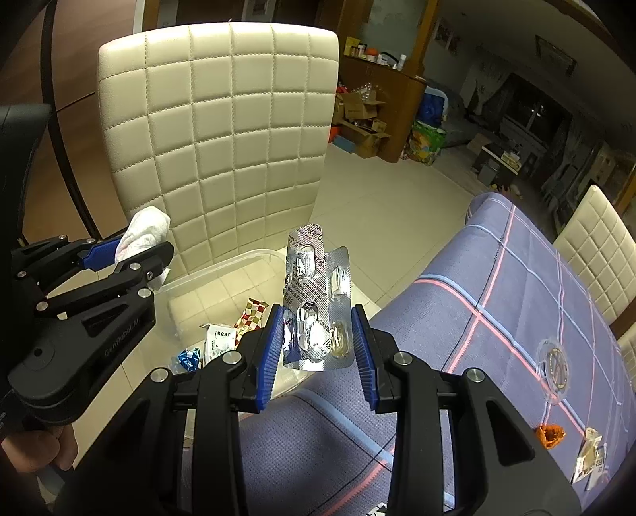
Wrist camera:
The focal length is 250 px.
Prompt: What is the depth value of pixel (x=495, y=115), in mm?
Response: About 3706 mm

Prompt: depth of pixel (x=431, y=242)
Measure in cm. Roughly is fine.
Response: About 149 cm

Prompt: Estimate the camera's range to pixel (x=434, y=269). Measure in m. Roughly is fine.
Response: About 0.25 m

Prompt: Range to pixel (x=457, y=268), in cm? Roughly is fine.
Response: About 24 cm

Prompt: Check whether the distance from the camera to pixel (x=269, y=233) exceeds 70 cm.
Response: No

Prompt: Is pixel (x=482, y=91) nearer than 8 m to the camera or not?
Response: Yes

